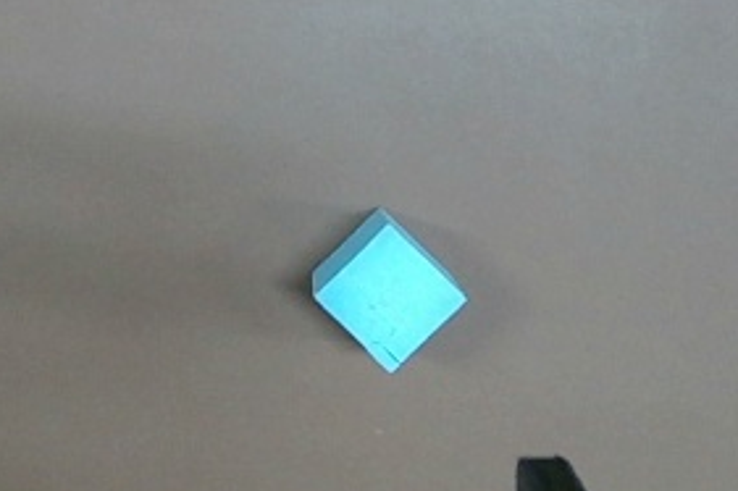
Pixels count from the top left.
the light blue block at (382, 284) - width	71 millimeters
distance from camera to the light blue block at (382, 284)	558 millimeters
